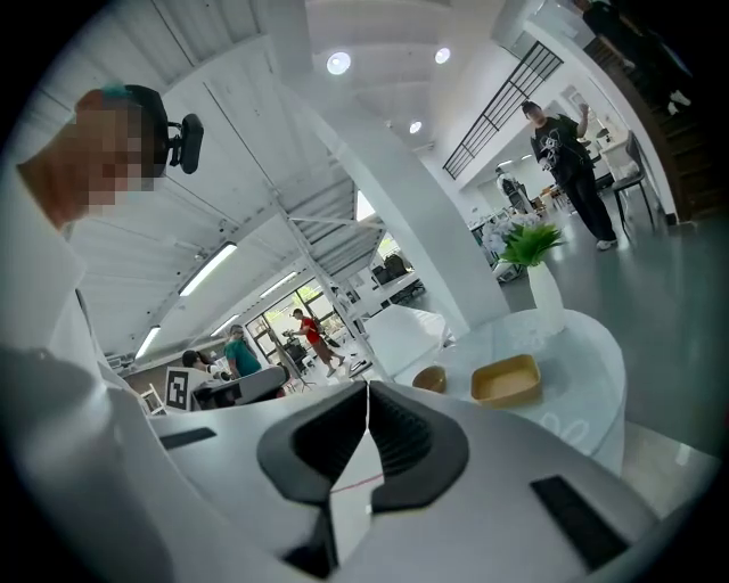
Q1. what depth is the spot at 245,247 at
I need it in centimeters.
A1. 249.2 cm.

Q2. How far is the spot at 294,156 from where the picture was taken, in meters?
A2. 1.570 m.

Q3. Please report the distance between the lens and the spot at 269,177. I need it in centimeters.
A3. 162.6 cm.

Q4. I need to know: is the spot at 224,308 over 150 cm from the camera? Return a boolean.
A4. True

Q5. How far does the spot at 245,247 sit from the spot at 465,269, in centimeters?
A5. 315.4 cm.

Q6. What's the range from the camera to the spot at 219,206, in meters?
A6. 1.501 m.

